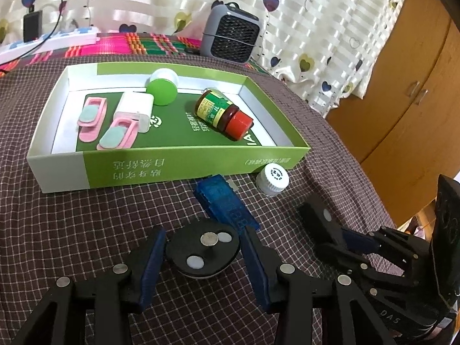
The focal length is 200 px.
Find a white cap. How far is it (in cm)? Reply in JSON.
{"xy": [272, 179], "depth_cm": 16.1}
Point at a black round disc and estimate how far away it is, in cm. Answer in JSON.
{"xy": [202, 252], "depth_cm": 10.8}
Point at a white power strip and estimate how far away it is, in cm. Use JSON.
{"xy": [65, 40], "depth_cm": 24.7}
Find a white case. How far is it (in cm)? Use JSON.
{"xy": [134, 109], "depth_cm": 15.4}
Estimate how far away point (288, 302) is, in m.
0.06
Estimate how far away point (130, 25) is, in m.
0.36
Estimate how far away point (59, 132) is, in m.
0.14
